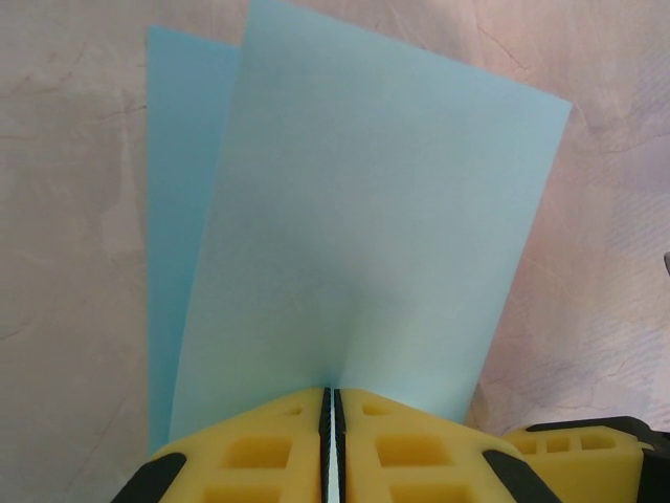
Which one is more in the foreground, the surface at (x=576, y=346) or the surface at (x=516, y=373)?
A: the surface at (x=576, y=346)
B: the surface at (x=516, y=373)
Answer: B
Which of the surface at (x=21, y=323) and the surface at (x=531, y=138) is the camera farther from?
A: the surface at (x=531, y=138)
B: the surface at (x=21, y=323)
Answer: A
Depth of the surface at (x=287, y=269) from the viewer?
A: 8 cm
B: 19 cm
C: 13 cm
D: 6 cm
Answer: A
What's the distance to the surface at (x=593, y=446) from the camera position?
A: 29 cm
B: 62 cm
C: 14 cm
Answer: C
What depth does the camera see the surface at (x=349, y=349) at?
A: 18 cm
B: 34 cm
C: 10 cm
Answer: C
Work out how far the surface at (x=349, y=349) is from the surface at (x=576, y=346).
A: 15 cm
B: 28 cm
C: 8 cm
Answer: A
